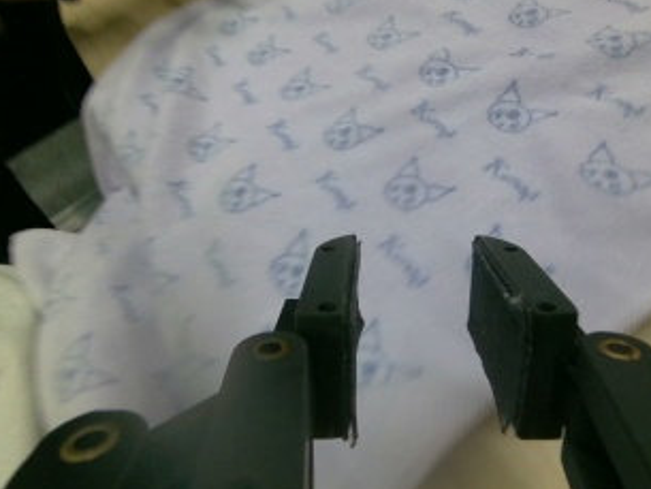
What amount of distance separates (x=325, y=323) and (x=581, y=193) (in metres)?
0.16

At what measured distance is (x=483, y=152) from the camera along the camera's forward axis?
0.701 ft

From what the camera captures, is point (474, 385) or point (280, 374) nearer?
point (280, 374)

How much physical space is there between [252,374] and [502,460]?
0.12 metres

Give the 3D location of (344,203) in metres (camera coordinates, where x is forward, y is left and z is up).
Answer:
(0.223, -0.010, 0.019)

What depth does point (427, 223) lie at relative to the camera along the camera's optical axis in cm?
20.3

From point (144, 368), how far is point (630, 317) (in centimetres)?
19.7

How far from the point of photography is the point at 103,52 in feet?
1.19

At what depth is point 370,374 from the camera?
0.579 feet

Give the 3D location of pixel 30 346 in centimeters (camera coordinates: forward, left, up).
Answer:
(26.2, 15.5, -5.4)

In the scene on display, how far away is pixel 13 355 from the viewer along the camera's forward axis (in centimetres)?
25.2

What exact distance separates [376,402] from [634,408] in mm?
125

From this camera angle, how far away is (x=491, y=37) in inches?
9.87

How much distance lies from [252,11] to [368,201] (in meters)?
0.20

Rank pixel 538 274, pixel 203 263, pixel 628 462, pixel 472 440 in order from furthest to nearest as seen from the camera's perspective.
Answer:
pixel 203 263, pixel 472 440, pixel 538 274, pixel 628 462

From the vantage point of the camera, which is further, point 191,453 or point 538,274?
point 538,274

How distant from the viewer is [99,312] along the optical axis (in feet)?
0.75

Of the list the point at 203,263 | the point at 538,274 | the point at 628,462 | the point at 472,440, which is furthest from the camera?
the point at 203,263

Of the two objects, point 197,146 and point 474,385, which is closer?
point 474,385

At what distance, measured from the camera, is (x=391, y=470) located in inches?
6.13

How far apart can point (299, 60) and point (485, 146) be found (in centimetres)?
13.7

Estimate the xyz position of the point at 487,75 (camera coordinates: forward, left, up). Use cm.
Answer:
(23.5, -8.5, 8.8)

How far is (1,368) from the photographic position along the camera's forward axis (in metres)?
0.24
